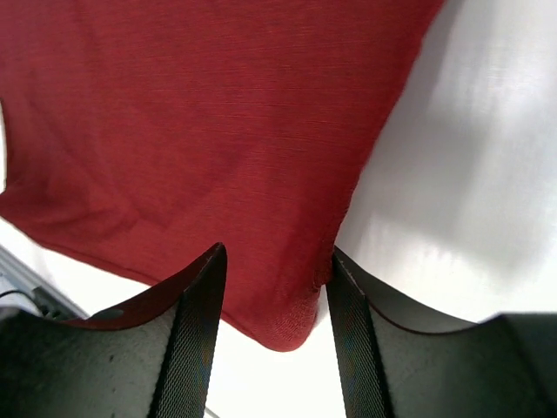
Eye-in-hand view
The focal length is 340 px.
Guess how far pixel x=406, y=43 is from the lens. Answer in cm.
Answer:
Looks like 13.5 cm.
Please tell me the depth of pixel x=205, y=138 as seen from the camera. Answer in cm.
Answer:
Roughly 21.5 cm from the viewpoint.
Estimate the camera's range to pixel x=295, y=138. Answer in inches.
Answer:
Its depth is about 7.0 in.
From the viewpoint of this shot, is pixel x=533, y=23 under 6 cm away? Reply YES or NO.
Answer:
NO
